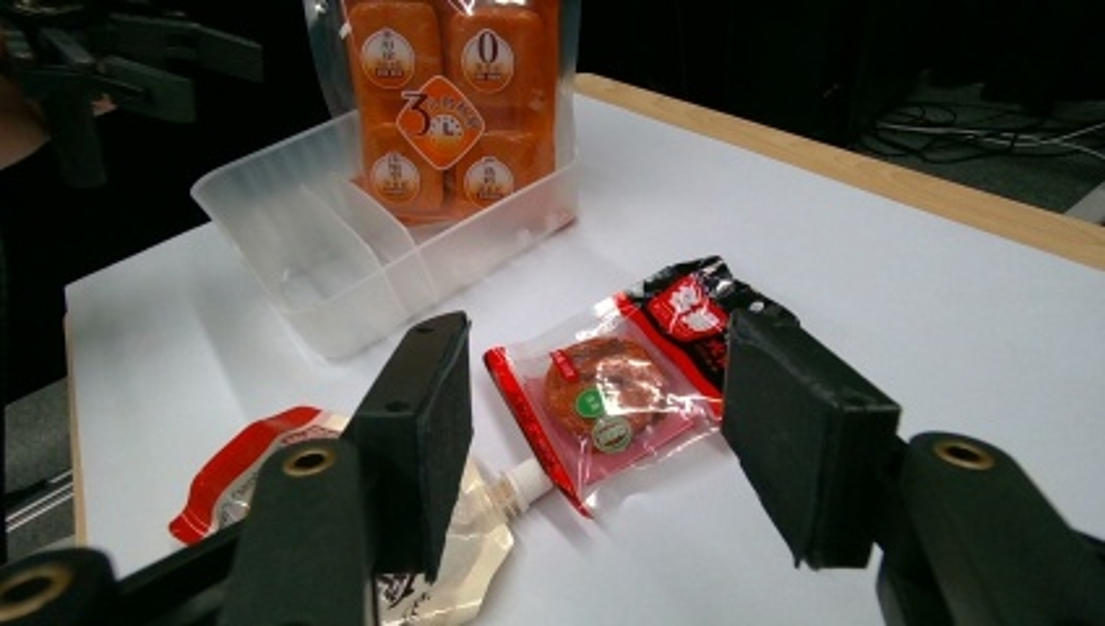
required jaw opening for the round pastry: 56 millimeters
